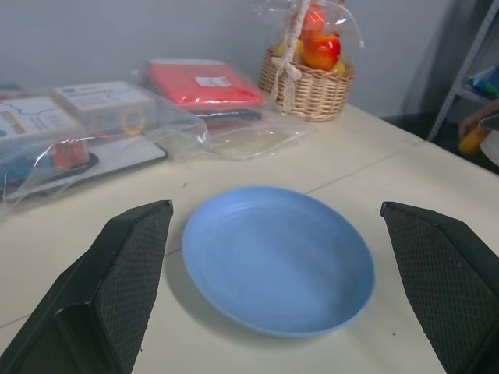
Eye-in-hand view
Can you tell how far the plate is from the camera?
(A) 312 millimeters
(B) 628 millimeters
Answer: A
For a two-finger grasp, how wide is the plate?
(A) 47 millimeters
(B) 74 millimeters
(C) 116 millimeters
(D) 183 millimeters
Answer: D
